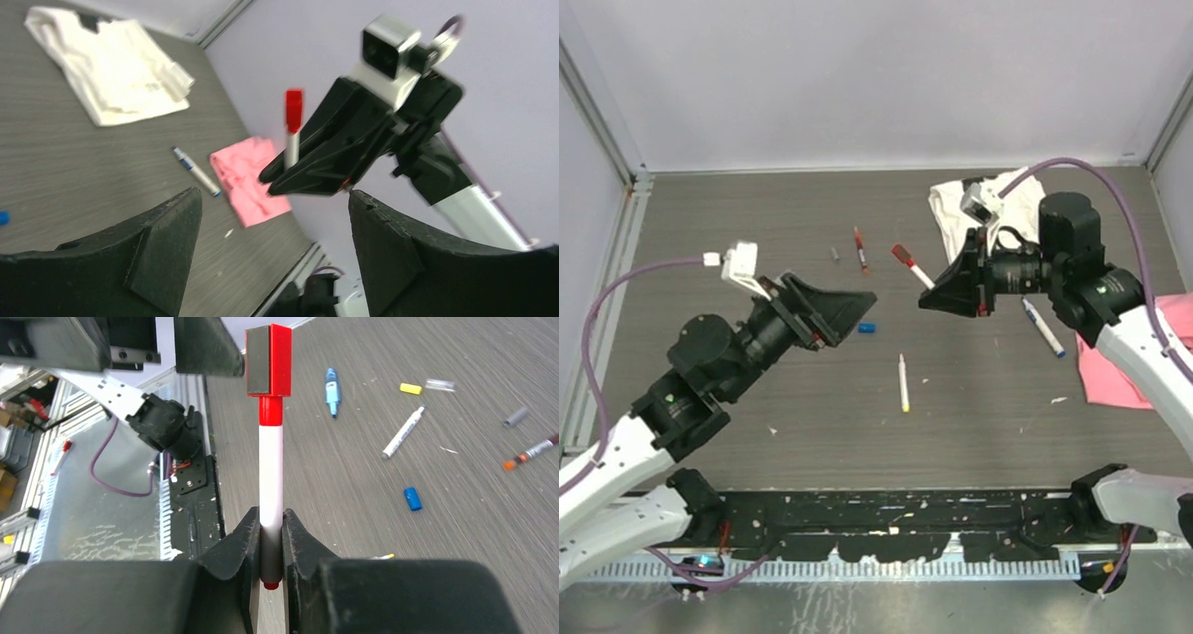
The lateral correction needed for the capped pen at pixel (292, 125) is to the right.
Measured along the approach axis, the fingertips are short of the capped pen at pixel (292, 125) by 2.4 inches.
